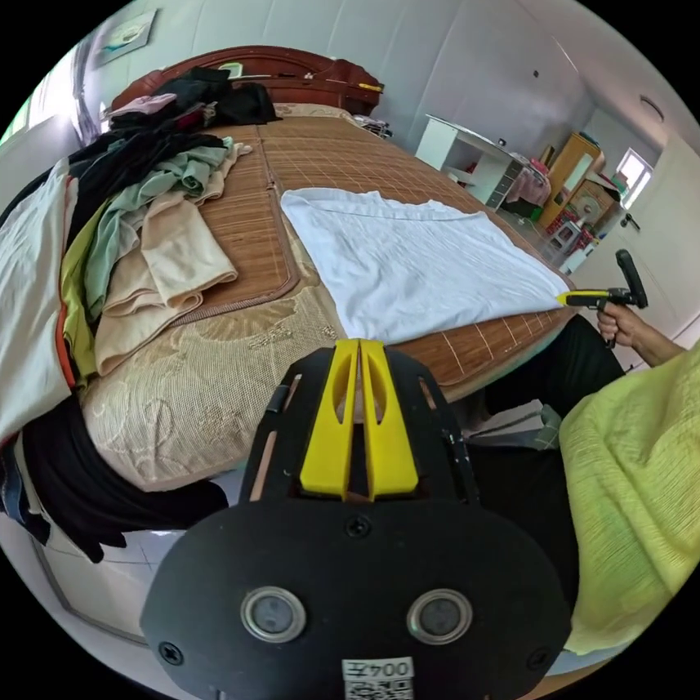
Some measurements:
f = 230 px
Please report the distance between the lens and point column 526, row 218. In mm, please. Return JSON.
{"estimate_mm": 2617}

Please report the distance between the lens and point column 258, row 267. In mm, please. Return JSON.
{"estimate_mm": 297}

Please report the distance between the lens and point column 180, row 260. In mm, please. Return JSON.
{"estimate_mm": 260}

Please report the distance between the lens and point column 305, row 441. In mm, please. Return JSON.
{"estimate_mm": 72}

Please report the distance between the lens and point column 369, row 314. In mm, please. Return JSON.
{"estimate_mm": 246}

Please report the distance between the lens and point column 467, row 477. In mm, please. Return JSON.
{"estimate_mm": 60}

